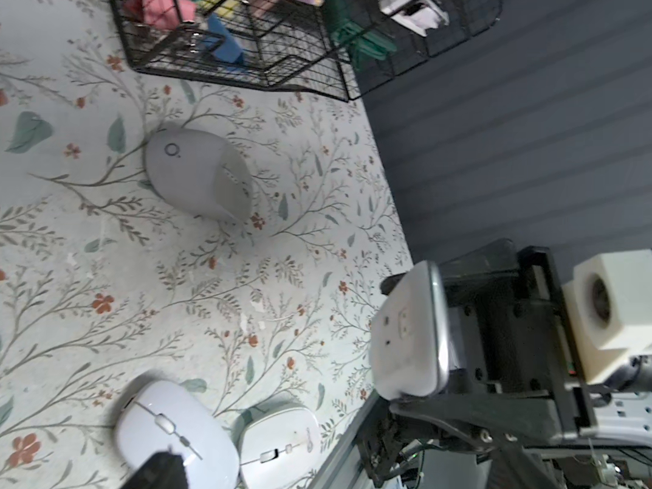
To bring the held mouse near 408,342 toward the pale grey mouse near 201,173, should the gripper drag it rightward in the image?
no
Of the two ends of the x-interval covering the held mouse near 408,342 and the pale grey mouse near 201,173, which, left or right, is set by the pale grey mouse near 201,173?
left
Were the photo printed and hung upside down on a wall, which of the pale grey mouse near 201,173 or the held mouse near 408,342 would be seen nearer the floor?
the pale grey mouse
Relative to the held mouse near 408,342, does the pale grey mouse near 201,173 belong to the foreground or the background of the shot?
the background
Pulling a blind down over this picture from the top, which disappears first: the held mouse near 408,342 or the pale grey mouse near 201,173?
the pale grey mouse
